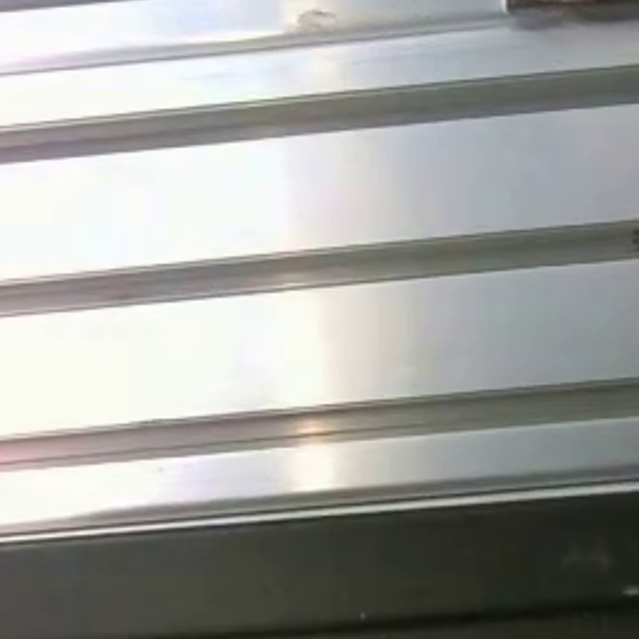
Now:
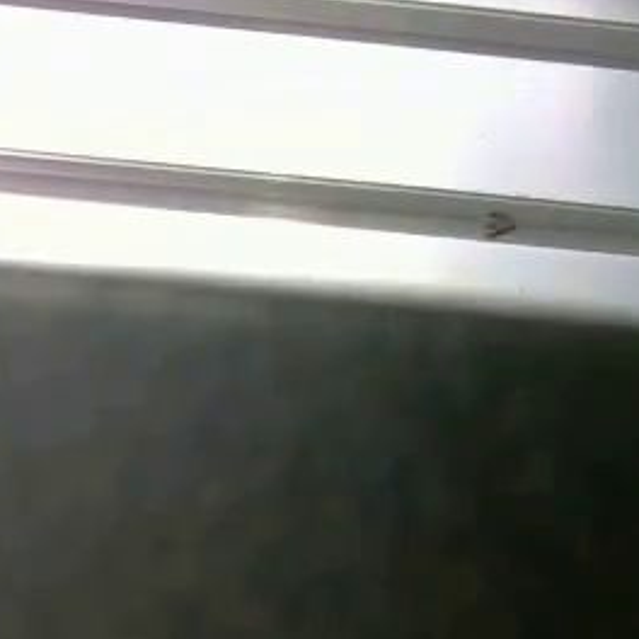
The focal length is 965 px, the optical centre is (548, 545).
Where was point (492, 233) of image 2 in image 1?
[637, 248]
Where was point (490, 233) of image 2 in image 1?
[635, 248]
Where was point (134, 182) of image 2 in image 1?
[359, 261]
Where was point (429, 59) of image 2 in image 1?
[571, 117]
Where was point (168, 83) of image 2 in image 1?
[370, 177]
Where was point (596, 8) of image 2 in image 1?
out of view
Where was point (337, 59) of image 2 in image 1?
[498, 131]
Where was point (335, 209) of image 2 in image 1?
[518, 253]
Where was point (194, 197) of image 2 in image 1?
[407, 264]
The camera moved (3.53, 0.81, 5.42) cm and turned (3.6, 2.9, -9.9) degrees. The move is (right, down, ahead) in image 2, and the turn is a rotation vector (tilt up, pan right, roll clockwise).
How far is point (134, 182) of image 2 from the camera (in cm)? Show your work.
Match in image 1: (359, 261)
Lens distortion: small
Corrected for the turn = (359, 261) rotated by (-3.6, -2.9, 9.9) degrees = (358, 291)
Disparity in x = 358 - 134 = 224 px
Pixels from centre = 358 - 548 = -190 px
Depth = (focal length × move right - pixels from centre × move ahead) / disparity = (965 × 3.53 - (-190) × 5.42) / 224 = (3406.45 - (-1029.8)) / 224 = 4436.25 / 224 = 19.8 cm
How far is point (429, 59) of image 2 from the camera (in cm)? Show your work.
Match in image 1: (571, 117)
Lens distortion: small
Corrected for the turn = (571, 117) rotated by (-3.6, -2.9, 9.9) degrees = (589, 194)
Disparity in x = 589 - 429 = 160 px
Pixels from centre = 589 - 548 = 41 px
Depth = (focal length × move right - pixels from centre × move ahead) / disparity = (965 × 3.53 - 41 × 5.42) / 160 = (3406.45 - 222.22) / 160 = 3184.23 / 160 = 19.9 cm
